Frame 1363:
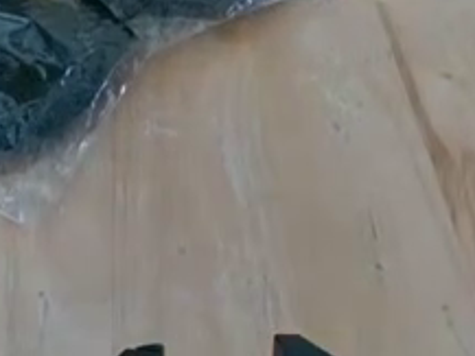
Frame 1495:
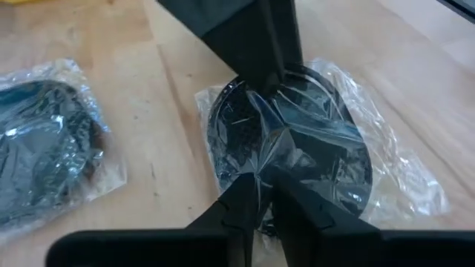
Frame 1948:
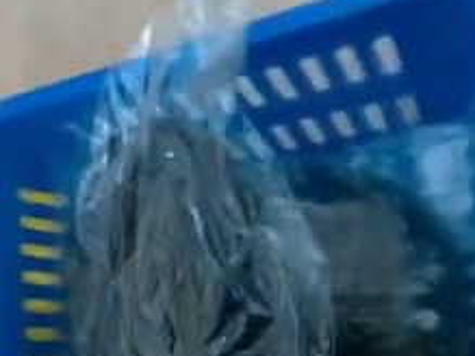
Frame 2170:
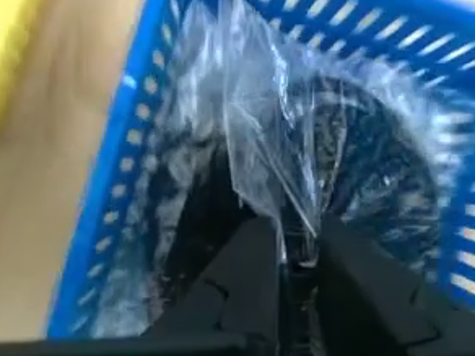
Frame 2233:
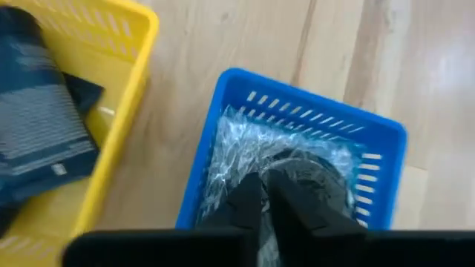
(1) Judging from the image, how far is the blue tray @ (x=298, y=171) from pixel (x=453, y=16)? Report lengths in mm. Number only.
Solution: 230
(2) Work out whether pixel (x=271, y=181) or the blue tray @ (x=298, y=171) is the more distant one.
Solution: blue tray @ (x=298, y=171)
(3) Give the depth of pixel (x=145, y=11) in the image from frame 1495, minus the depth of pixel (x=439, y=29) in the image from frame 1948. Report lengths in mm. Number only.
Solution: 52
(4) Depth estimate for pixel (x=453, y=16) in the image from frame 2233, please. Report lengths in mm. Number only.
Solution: 223
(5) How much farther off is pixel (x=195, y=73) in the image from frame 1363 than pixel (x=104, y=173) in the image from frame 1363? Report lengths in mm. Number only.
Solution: 32
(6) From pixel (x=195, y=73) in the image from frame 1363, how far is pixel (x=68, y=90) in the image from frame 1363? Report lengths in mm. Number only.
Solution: 43
